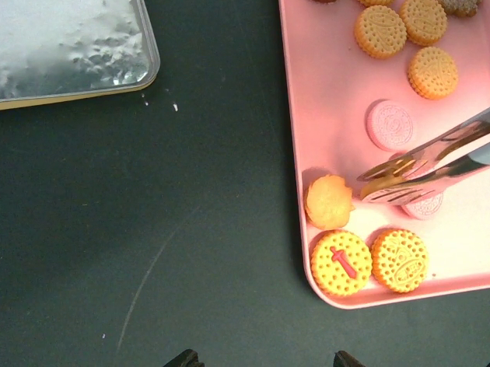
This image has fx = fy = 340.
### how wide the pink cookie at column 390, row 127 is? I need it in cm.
Approximately 4.3cm.

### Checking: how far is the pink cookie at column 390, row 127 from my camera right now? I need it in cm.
That's 28.2cm.

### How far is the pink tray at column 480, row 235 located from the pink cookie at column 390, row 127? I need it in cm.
12.4cm

